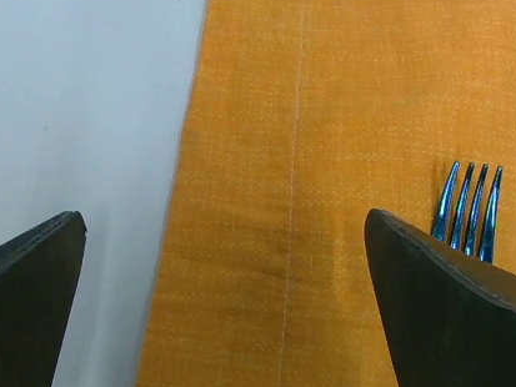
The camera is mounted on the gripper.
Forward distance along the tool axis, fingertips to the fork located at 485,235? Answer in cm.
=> 1.2 cm.
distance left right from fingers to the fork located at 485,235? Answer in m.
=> Right by 0.095 m.
